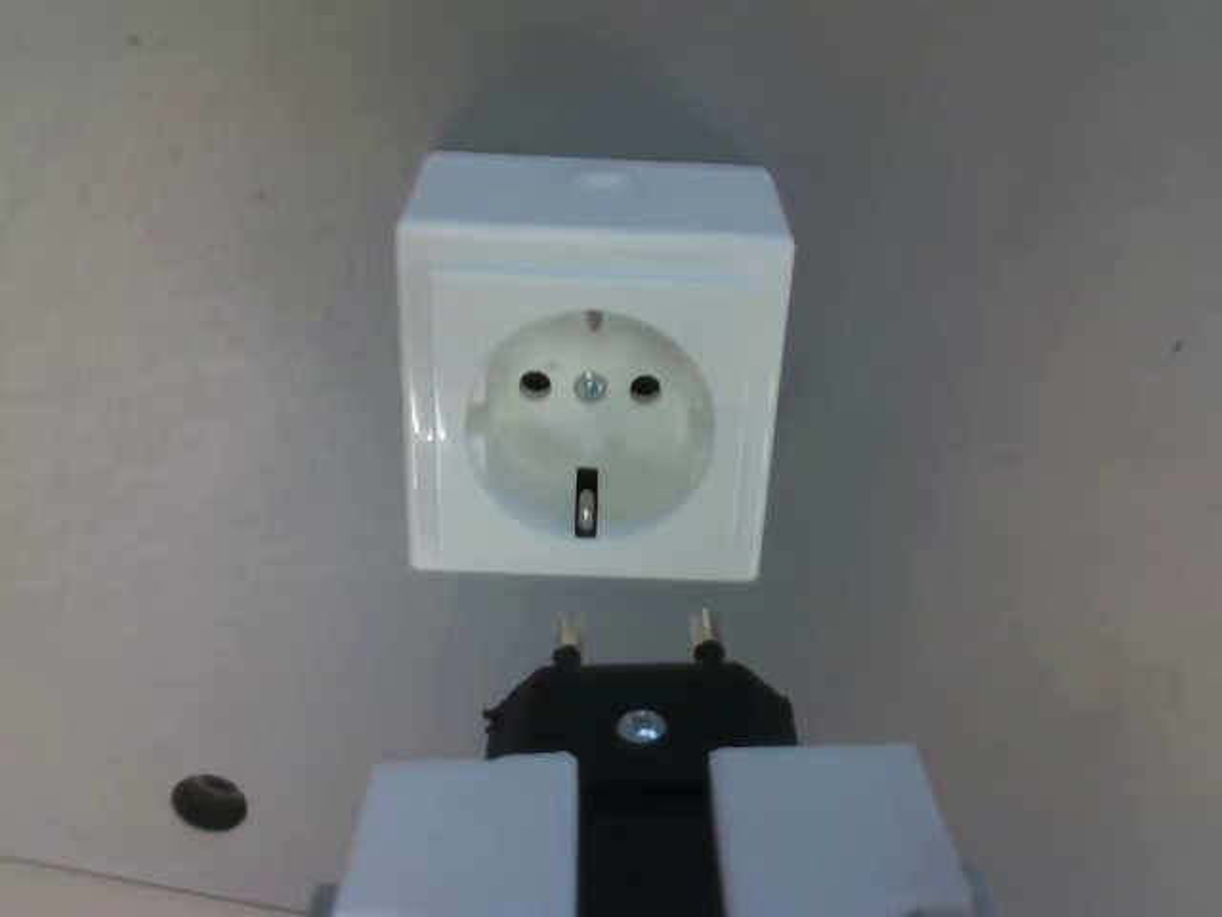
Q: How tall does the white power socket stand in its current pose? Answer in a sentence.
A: Its top is 50 mm up.
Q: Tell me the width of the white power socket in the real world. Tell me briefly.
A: 59 mm
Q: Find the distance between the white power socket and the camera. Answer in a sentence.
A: Its depth is about 193 mm.
